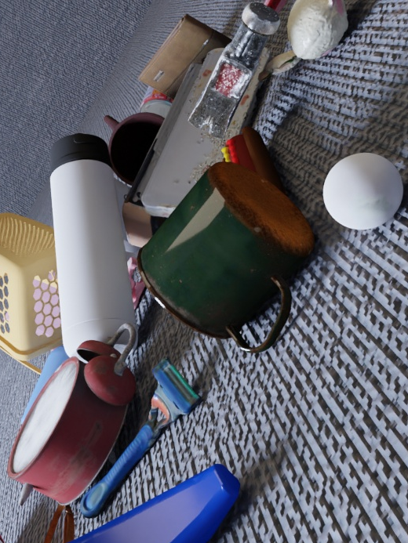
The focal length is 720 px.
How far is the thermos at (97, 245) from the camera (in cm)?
70.8
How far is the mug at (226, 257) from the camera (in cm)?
44.7
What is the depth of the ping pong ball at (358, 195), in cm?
37.9
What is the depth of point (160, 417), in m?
0.507
